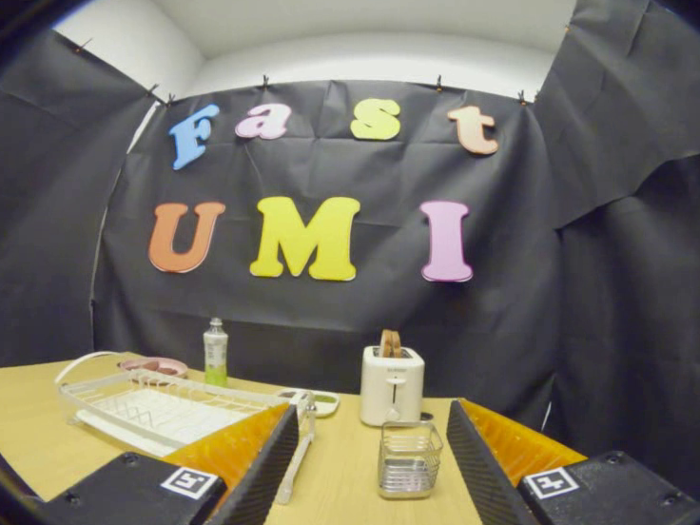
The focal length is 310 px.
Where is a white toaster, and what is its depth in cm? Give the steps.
Position in the image: (392, 377)
Edges: (360, 385), (422, 387)
Apparent size = √((422 - 360)² + (387 - 385)²) = 62 px
Physical size ≈ 12.4 cm
Depth = focal length · physical size / apparent size = 310 · 12.4 / 62 = 62.0 cm
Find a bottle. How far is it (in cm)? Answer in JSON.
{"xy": [214, 336], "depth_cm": 64.3}
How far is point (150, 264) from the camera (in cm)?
91.3
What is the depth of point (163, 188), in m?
0.948
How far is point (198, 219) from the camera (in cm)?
94.5
